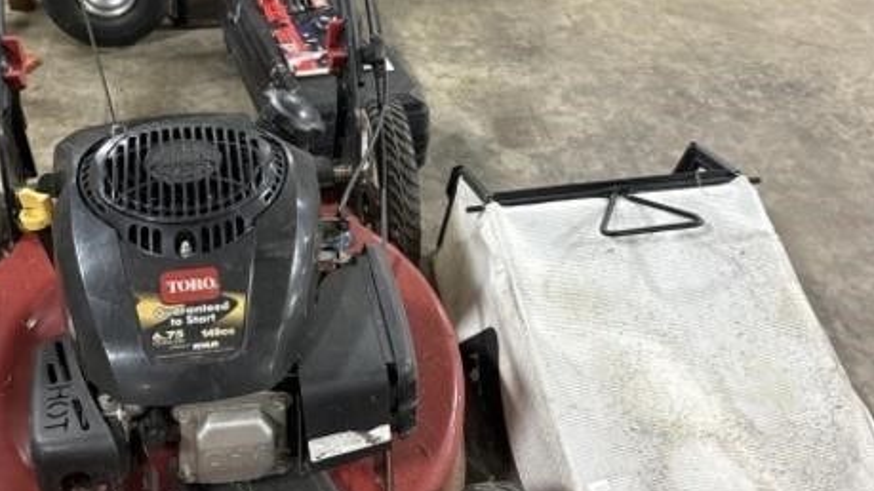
What size is the black equipment frame at <612, 193> along its longest edge? A rough figure will do.
0.4 meters

Estimate depth: the black engine cover at <187, 257>. A rough figure will do.
1.6 meters

I'm trying to figure out if the black equipment frame at <612, 193> or the lawn mower engine at <212, 316> is closer to the camera. Which?
the lawn mower engine

Before I pick it up, is the lawn mower engine at <212, 316> wider than 0.2 meters?
yep

